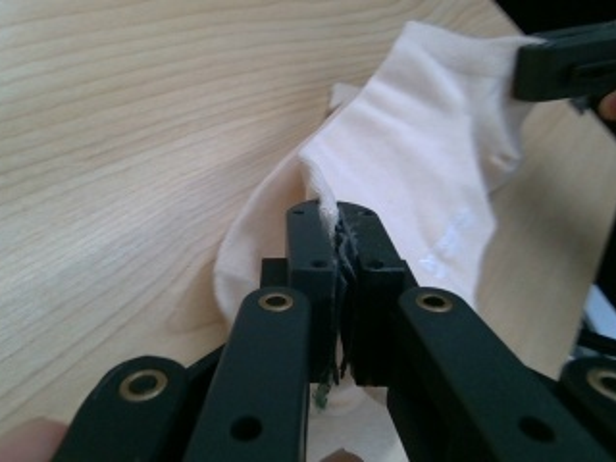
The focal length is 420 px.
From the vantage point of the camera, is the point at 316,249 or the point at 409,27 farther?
the point at 409,27

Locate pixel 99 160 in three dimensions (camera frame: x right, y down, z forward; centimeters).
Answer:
(-6.7, -2.3, 13.1)

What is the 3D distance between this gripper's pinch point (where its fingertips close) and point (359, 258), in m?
0.030

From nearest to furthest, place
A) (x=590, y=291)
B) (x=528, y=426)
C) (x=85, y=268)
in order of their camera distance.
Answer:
(x=528, y=426), (x=85, y=268), (x=590, y=291)

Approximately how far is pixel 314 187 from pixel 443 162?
2.96 inches

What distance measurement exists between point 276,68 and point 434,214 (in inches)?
4.06

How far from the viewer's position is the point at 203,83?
0.560 feet

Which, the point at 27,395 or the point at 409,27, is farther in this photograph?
the point at 409,27

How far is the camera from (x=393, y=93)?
6.89 inches

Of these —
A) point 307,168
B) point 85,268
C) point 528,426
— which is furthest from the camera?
point 307,168

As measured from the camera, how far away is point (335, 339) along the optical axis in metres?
0.085

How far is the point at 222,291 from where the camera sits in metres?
0.127

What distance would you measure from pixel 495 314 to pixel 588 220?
16.4 centimetres

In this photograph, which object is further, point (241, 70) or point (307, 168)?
point (241, 70)

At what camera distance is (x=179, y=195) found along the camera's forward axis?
5.53 inches

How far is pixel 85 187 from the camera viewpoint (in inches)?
4.88

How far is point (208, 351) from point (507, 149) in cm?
15.9

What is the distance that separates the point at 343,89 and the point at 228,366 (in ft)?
0.626

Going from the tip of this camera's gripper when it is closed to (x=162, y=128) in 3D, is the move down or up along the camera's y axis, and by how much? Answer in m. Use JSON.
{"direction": "up", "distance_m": 0.045}

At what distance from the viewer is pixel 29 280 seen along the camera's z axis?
105mm

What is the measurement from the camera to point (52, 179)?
0.394 ft

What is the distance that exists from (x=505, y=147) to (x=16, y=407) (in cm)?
20.4

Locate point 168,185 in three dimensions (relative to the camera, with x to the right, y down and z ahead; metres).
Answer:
(-0.048, -0.015, 0.140)

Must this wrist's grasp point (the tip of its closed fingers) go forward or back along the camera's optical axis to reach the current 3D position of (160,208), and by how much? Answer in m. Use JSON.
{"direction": "forward", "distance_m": 0.021}

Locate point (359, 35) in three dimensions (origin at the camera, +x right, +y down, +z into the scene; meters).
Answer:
(0.031, -0.121, 0.261)

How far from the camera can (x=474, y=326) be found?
0.223 ft

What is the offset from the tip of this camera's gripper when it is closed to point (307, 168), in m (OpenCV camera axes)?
(-0.004, -0.028, 0.021)
